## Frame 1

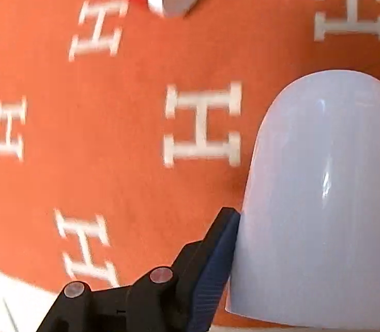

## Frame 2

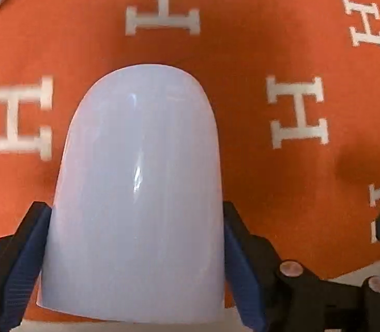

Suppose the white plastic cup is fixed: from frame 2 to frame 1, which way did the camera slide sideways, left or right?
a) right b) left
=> b
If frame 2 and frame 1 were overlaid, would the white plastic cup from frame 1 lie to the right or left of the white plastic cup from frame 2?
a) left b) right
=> b
